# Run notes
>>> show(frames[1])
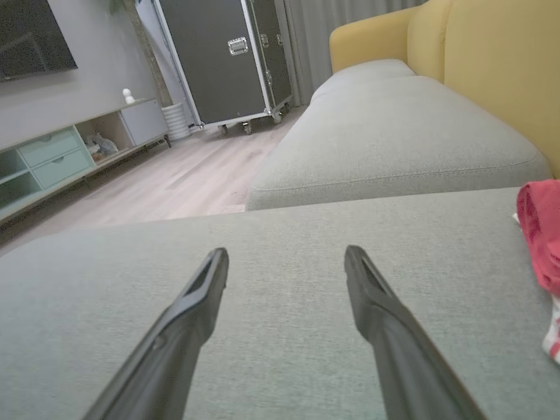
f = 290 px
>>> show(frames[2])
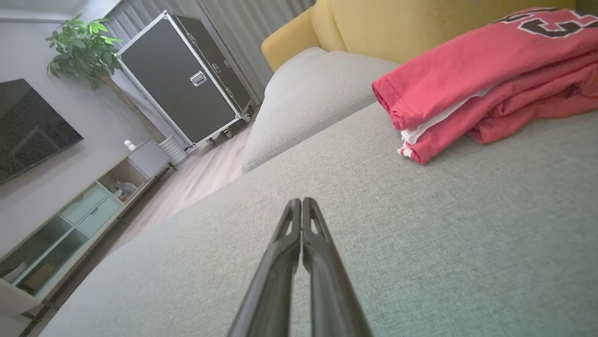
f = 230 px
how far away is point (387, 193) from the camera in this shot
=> 0.21 meters.
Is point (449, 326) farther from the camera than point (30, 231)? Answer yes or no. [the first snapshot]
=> No.
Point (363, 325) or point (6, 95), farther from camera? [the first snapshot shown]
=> Point (6, 95).
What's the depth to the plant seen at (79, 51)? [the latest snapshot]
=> 2.35 meters.
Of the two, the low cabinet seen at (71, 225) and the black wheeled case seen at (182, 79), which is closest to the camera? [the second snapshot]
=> The low cabinet.
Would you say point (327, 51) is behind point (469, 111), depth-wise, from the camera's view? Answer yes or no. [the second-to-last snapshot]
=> Yes.
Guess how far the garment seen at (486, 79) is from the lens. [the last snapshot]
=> 0.19 meters.
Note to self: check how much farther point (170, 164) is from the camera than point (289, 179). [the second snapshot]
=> 2.69 meters.
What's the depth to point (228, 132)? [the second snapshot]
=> 2.69 meters.
